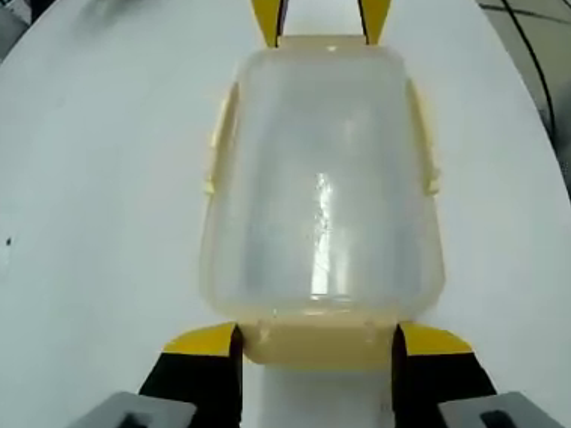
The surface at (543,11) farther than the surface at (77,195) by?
approx. 39.8 inches
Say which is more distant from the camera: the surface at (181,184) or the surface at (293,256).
the surface at (181,184)
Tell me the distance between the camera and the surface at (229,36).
approx. 13.7 inches
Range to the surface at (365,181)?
approx. 8.3 inches
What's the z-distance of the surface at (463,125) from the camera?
approx. 9.2 inches
